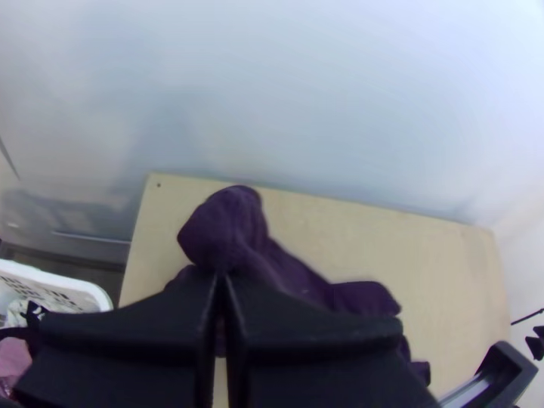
**Question:** Guess how far the surface at (x=287, y=82) is from the lens.
**Answer:** Looks like 35.1 centimetres.

**Question:** Need depth of the surface at (x=163, y=205) from the camera.
**Answer:** The depth is 43.2 centimetres.

**Question:** Which one is closer to the lens, the surface at (x=439, y=261) or the surface at (x=398, y=108), in this image?
**Answer:** I'd say the surface at (x=398, y=108).

**Question:** Which one is closer to the lens, the surface at (x=7, y=116) or the surface at (x=71, y=347), in this image?
**Answer:** Going with the surface at (x=71, y=347).

**Question:** What's the camera depth reading for the surface at (x=261, y=19)?
**Answer:** About 26.3 centimetres from the camera.

**Question:** How far apart, point to point, are the surface at (x=7, y=116) and the surface at (x=261, y=19)?
**Answer:** roughly 48.2 centimetres

